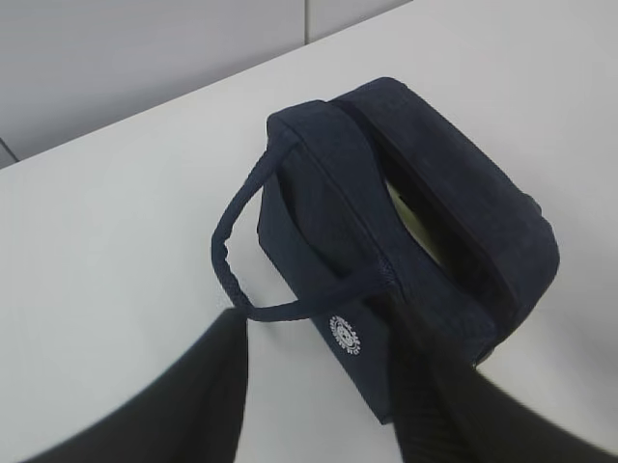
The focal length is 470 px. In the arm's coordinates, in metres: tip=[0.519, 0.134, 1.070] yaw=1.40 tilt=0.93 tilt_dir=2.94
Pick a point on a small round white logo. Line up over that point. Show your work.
Small round white logo: pixel (342, 330)
Where the gripper would land: (298, 460)
Gap right in the picture ≈ 0.031 m
Gap up in the picture ≈ 0.084 m
Picture right, in the arm's axes = (cos(yaw), sin(yaw)) = (cos(1.40), sin(1.40)) = (0.170, 0.985)
Picture up, in the arm's axes = (-sin(yaw), cos(yaw)) = (-0.985, 0.170)
Move = gap right · picture right + gap up · picture up = 0.031 · (0.170, 0.985) + 0.084 · (-0.985, 0.170) = (-0.077, 0.045) m
Target = tip + move = (0.519, 0.134) + (-0.077, 0.045) = (0.442, 0.179) m
Length of the move = √((-0.077)² + 0.045²) = 0.089 m
Lined up already (within 0.02 m)? 0.089 ≥ 0.02, so no
